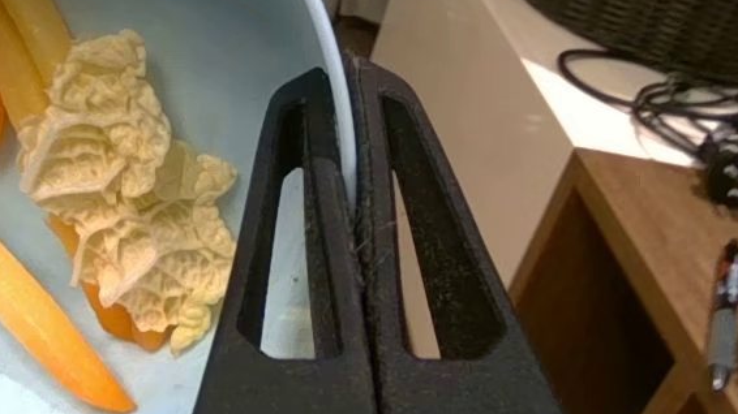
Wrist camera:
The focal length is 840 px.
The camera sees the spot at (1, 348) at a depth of 17.0 cm.
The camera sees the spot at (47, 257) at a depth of 17.4 cm.
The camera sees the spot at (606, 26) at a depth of 72.0 cm.
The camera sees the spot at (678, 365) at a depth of 47.3 cm.
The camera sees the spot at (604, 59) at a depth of 73.3 cm.
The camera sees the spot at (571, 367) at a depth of 71.7 cm.
